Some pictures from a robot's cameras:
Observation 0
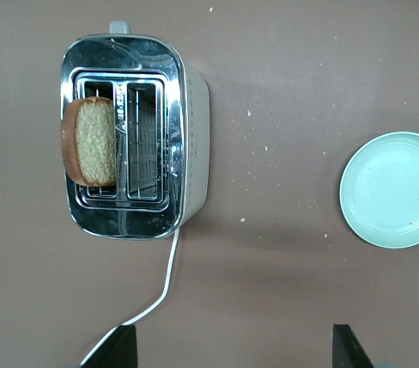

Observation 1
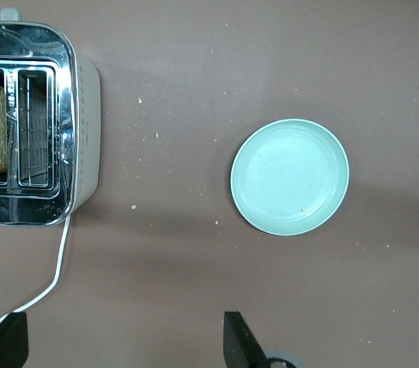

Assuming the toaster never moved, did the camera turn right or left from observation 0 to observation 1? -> right
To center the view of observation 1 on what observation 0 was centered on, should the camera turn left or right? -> left
